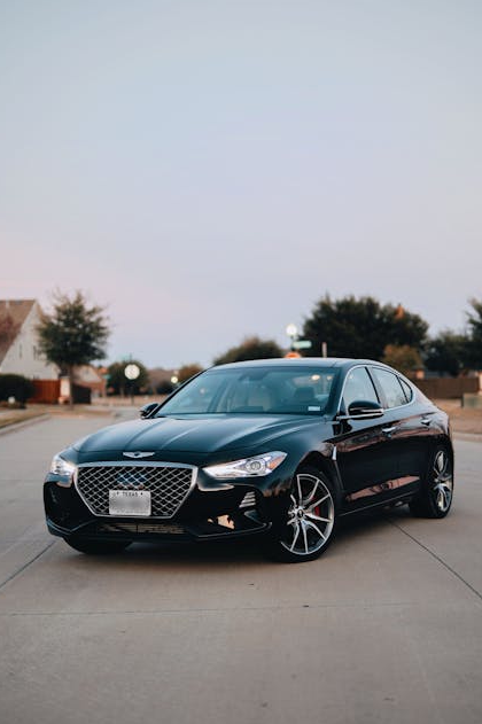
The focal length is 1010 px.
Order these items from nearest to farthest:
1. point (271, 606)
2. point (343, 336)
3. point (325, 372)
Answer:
point (271, 606), point (325, 372), point (343, 336)

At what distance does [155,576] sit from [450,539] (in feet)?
8.96

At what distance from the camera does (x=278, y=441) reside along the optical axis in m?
7.33

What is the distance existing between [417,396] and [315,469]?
2.93m

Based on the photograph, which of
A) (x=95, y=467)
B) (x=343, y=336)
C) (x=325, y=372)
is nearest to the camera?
(x=95, y=467)

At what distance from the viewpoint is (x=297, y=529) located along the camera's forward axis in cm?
733

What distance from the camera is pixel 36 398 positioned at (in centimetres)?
6008

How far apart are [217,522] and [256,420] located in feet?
3.80

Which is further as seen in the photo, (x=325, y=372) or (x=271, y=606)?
(x=325, y=372)

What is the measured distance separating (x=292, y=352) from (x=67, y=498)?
23213mm

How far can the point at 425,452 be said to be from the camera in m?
9.59

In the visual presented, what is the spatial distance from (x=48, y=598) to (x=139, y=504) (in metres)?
0.95

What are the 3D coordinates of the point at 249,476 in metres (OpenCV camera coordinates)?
(0.06, 0.80, 7.00)

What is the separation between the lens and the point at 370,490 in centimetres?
843

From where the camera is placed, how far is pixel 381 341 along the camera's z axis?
262ft

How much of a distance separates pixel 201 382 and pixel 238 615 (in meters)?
3.63

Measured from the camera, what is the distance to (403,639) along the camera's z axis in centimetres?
521

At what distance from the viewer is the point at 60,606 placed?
20.1ft

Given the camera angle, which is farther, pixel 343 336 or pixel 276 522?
pixel 343 336

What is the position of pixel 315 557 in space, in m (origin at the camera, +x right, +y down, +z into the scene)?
(0.55, 1.45, 7.45)

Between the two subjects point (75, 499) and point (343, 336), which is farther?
point (343, 336)

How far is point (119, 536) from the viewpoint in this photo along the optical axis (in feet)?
23.4

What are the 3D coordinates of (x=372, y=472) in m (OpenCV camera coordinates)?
(1.11, 0.93, 8.47)
